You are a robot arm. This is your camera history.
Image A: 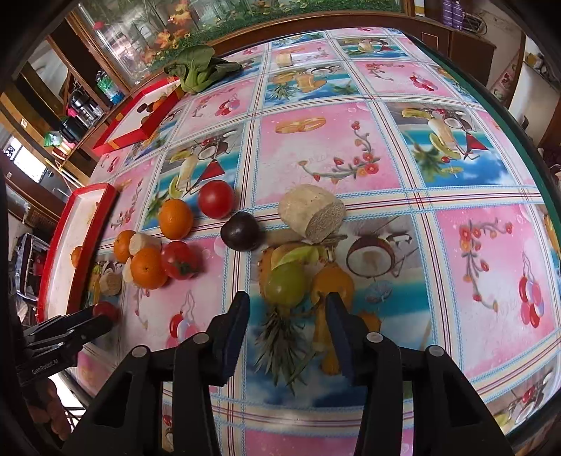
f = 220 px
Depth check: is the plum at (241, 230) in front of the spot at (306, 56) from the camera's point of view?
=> yes
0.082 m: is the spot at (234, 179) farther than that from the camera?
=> yes
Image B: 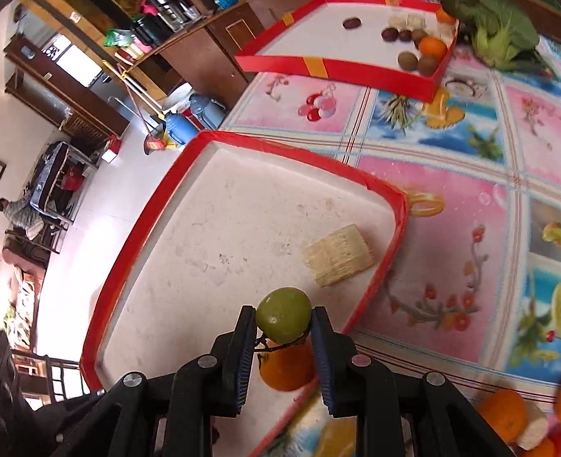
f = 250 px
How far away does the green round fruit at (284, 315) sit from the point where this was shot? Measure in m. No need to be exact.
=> 0.11 m
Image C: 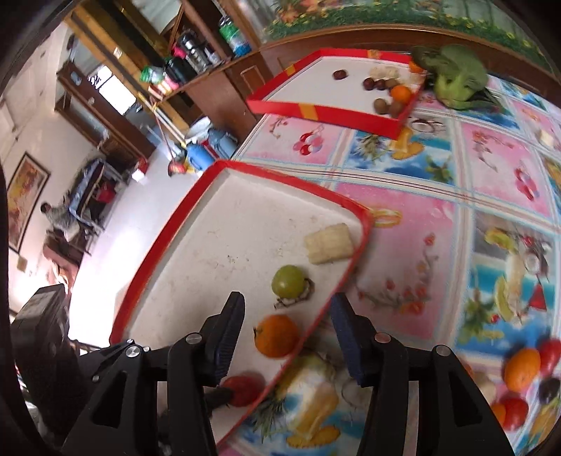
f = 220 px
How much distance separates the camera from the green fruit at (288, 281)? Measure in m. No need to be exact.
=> 0.16 m
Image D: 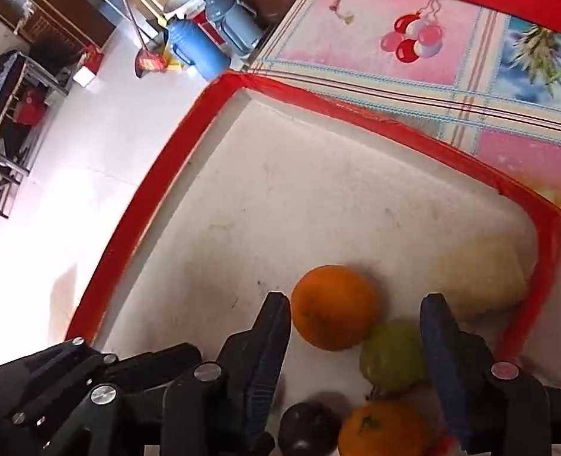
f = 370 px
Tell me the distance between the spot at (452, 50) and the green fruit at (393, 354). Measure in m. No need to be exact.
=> 0.17 m
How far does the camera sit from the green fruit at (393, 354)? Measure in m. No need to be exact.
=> 0.13 m
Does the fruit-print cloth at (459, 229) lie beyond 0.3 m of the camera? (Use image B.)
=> no
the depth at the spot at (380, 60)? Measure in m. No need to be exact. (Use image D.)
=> 0.20 m
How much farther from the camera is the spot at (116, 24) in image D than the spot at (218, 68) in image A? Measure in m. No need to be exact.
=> 2.66 m
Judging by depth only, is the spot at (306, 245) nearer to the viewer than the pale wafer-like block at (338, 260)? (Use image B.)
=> no
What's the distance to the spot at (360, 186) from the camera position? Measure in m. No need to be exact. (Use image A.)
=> 0.16 m
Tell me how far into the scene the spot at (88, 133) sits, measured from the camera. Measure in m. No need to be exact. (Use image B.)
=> 2.70 m
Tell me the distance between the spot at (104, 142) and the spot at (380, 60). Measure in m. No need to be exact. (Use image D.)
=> 2.20 m
